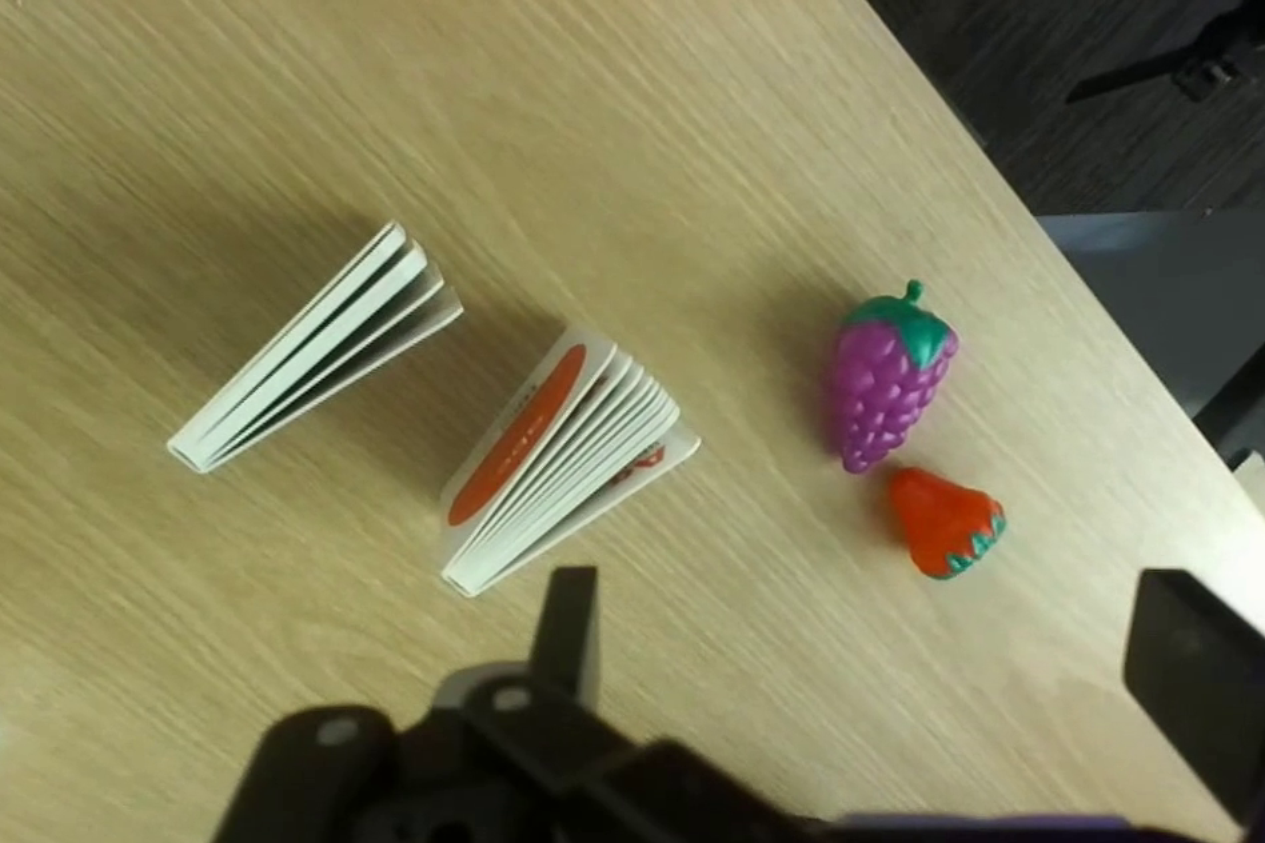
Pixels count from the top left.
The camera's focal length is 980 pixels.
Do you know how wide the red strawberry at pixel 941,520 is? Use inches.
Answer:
2.1 inches
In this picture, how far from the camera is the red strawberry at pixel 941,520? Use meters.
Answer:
0.429 meters
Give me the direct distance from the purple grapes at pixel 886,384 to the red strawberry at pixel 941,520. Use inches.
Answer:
2.9 inches
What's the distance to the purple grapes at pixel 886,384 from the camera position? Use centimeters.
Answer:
39.2 centimeters
